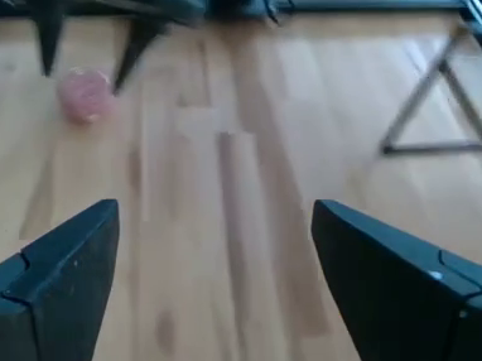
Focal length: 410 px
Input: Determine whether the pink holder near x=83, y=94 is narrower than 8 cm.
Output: yes
